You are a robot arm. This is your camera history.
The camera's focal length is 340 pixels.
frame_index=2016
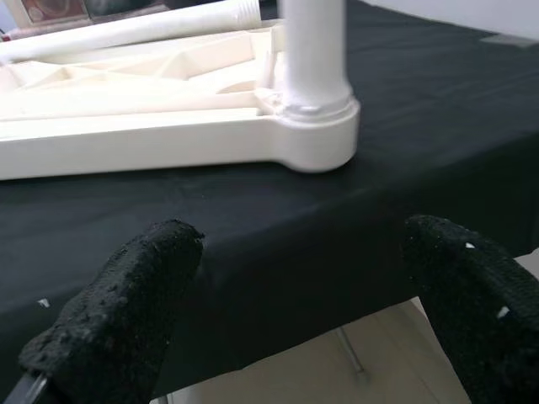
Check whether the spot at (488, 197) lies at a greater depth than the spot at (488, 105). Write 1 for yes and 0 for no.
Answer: 0
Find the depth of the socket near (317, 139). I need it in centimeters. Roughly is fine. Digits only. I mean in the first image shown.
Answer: 22
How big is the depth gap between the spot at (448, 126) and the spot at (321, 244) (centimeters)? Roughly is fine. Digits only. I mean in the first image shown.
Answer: 6
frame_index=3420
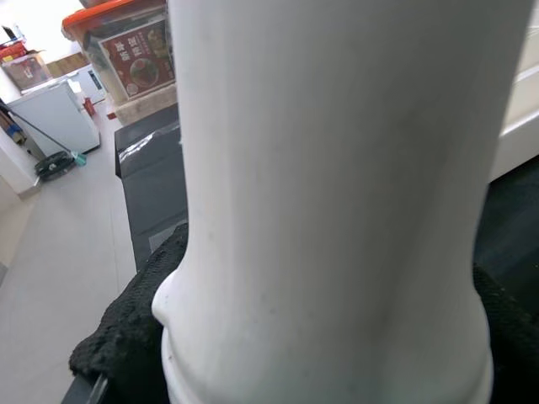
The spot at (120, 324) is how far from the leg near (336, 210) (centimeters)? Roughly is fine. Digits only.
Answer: 5
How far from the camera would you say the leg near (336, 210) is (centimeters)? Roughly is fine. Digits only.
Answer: 5
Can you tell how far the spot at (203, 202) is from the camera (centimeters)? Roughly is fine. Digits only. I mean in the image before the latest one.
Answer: 23
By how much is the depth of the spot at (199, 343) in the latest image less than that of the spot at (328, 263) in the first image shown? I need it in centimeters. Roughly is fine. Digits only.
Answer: 16
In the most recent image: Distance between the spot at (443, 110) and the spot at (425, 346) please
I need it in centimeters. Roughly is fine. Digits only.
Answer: 4
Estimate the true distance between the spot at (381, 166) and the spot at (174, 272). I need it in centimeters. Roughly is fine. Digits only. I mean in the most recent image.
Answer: 5
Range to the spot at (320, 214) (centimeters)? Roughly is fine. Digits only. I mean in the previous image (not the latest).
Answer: 21
